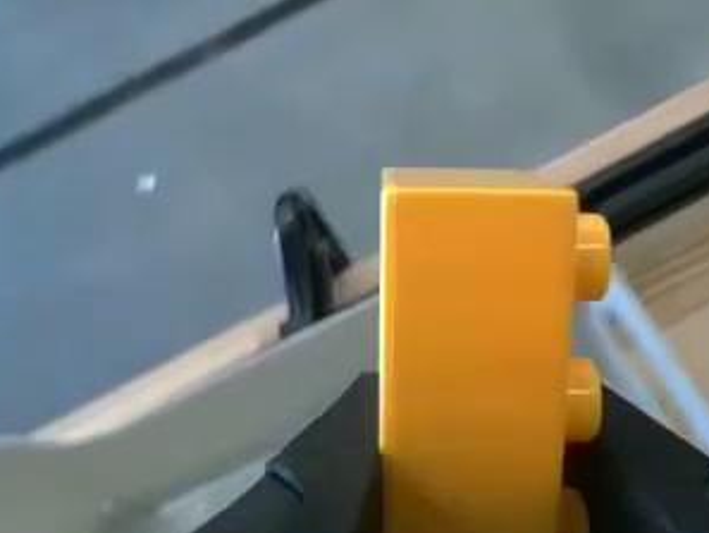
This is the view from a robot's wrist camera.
Let me know the depth of the yellow block near x=476, y=417. -> 0.08 m
Can you tell me which is farther away, the spot at pixel x=142, y=87 or the spot at pixel x=122, y=288? -> the spot at pixel x=142, y=87
Report the depth value at the spot at pixel x=318, y=173. -> 1.51 m
Camera distance of the spot at pixel x=557, y=17? -> 1.50 m
Compare the spot at pixel x=216, y=342 with the spot at pixel x=108, y=111: which one is closer to the camera? -> the spot at pixel x=216, y=342
Range to the spot at pixel x=56, y=56? -> 1.99 m
Please determine how far apart the yellow block near x=476, y=417 and the spot at pixel x=108, y=111 are. -> 1.86 m
Now find how far the spot at pixel x=557, y=17 is from the spot at pixel x=56, y=56. -> 1.24 m
